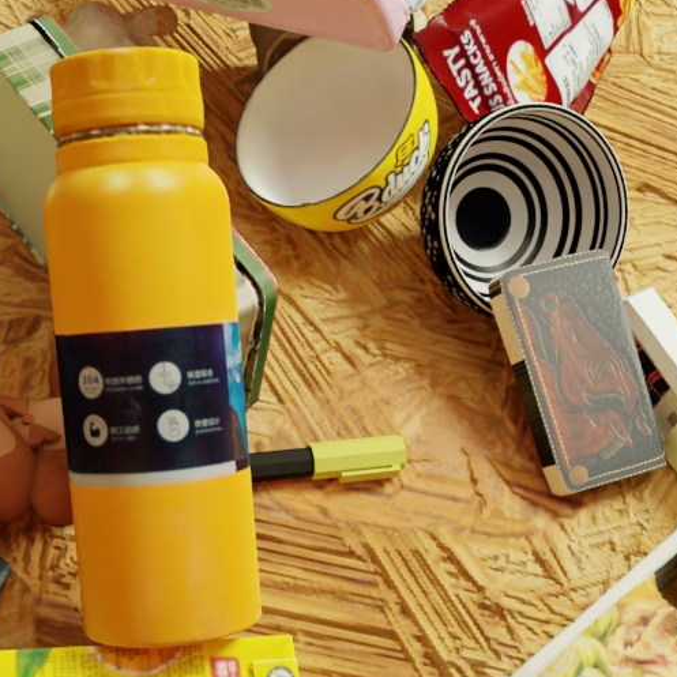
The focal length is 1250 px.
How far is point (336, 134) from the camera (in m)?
0.682
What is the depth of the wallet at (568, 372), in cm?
67.4
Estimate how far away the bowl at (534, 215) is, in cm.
71.4
